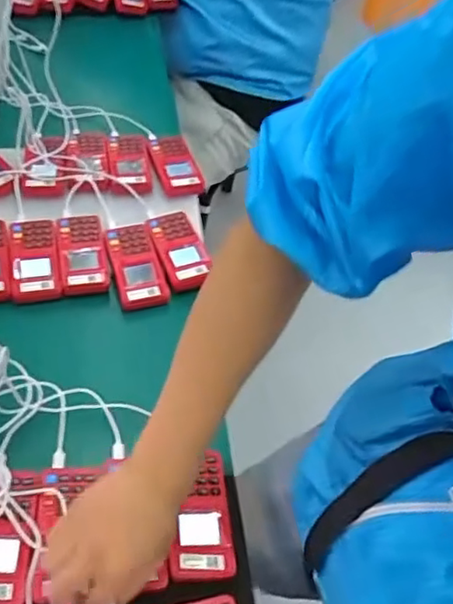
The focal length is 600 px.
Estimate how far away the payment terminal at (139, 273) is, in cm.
79.5
